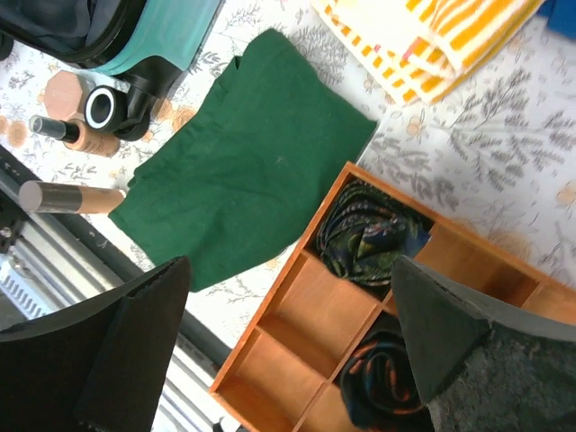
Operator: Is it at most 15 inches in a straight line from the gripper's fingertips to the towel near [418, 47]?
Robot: yep
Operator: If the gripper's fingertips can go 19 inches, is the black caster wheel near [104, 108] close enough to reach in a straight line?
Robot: yep
